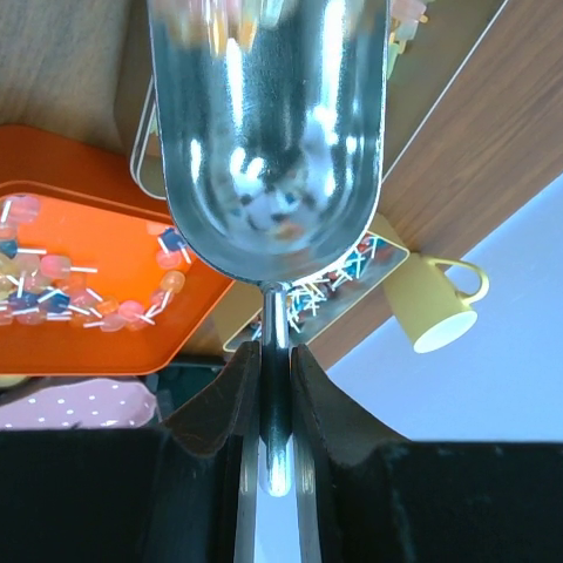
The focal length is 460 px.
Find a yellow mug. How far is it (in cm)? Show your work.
Position in the image: (433, 311)
Edges: (417, 253), (463, 334)
Apparent span = sqrt((463 - 417)^2 + (334 - 253)^2) = 93 px
True span: about 11.0 cm
Distance = focal length * true span / apparent span = 460 * 11.0 / 93 = 54.4 cm
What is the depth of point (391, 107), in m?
0.340
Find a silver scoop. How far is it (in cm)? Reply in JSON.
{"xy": [272, 106], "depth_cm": 11.6}
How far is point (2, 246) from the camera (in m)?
0.320
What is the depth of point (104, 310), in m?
0.419
